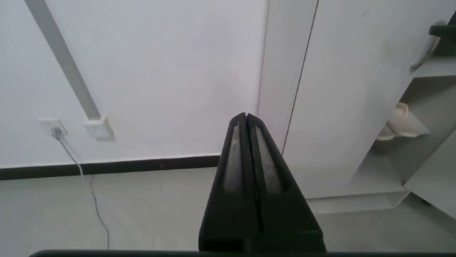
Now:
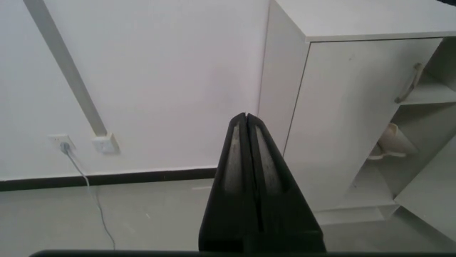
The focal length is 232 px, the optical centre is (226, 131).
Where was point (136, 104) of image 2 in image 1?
[131, 84]
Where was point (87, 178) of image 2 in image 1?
[81, 166]
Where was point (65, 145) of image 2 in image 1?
[56, 130]
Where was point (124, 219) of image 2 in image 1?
[119, 209]
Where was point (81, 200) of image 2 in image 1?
[75, 189]
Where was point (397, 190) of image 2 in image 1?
[407, 175]
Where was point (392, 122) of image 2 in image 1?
[402, 102]
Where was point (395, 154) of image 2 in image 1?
[406, 135]
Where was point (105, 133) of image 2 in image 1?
[98, 117]
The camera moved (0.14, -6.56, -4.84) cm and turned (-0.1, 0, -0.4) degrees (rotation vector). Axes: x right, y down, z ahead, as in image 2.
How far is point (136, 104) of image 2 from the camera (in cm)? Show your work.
In image 1: (131, 84)
Lens distortion: small
With the camera's turn undone = (131, 84) rotated by (0.1, 0, 0.4) degrees = (131, 83)
Parallax in y = 83 - 104 = -21 px
Pixels from centre = 83 - 131 = -48 px
Depth = (focal length * move down - pixels from centre * move ahead) / parallax = (232 * (-6.56) - (-48) * (-4.84)) / (-21) = (-1521.92 - 232.32) / (-21) = -1754.24 / (-21) = 83.5 cm
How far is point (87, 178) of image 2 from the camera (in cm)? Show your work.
In image 1: (81, 166)
Lens distortion: small
With the camera's turn undone = (81, 166) rotated by (0.1, 0, 0.4) degrees = (81, 165)
Parallax in y = 165 - 178 = -13 px
Pixels from centre = 165 - 131 = 34 px
Depth = (focal length * move down - pixels from centre * move ahead) / parallax = (232 * (-6.56) - 34 * (-4.84)) / (-13) = (-1521.92 - (-164.56)) / (-13) = -1357.36 / (-13) = 104.4 cm
